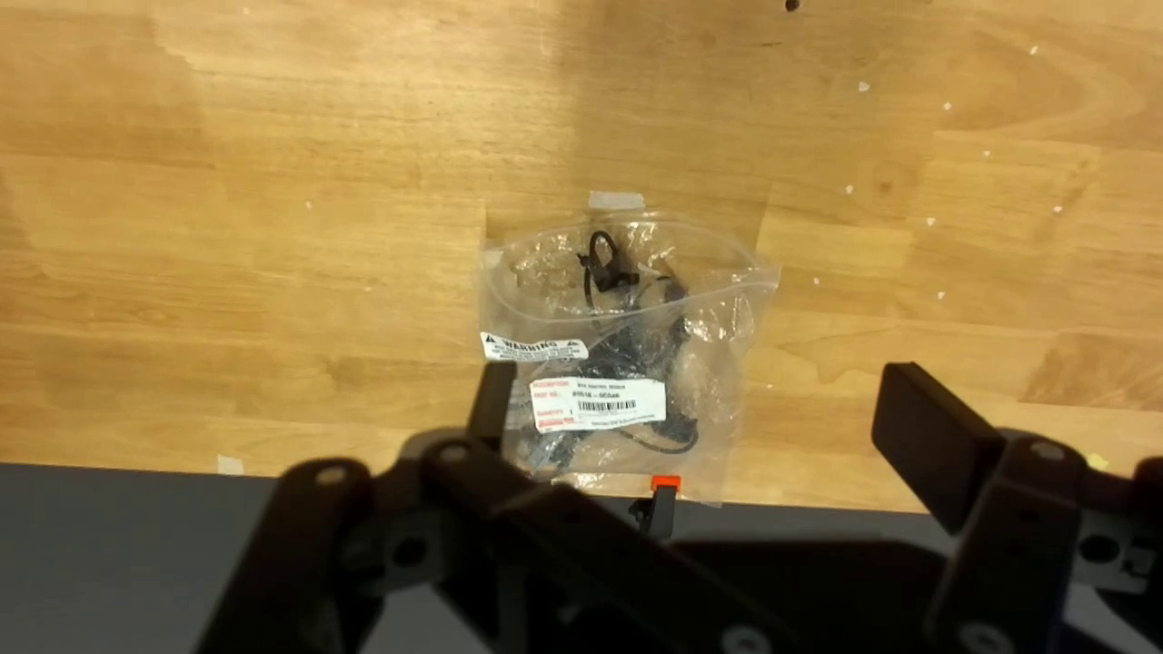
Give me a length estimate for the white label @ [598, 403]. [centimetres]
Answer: 11.5
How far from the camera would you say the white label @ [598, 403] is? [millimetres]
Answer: 571
